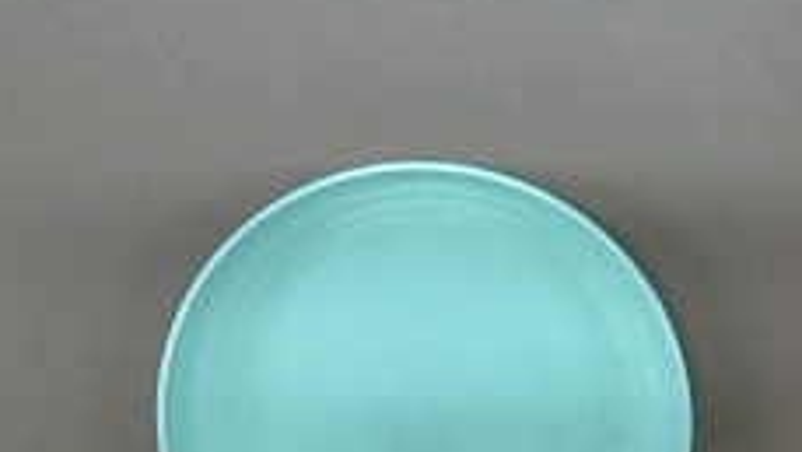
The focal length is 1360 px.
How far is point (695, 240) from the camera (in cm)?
51.6
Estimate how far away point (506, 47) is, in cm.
50.4
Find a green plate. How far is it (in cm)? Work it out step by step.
Position in the image: (422, 373)
Endpoints: (159, 420), (691, 420)
Size in pixels = 691 − 159 = 532 px
Physical size ≈ 19.7 cm
Depth = focal length × physical size / size in pixels = 1360 × 19.7 / 532 = 50.4 cm
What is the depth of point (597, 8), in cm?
50.1
